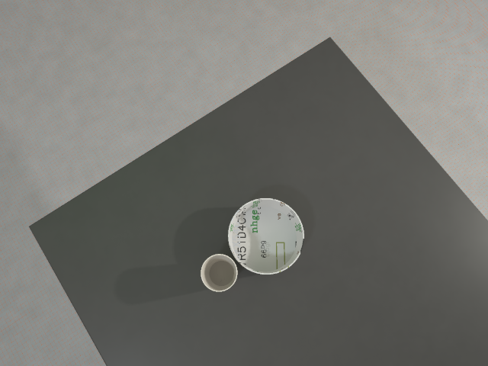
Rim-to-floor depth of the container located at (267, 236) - 4 cm
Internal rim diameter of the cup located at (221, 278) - 5 cm
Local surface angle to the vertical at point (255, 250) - 90°
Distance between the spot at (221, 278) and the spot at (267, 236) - 9 cm
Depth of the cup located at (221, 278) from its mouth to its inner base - 6 cm
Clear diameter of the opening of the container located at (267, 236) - 10 cm
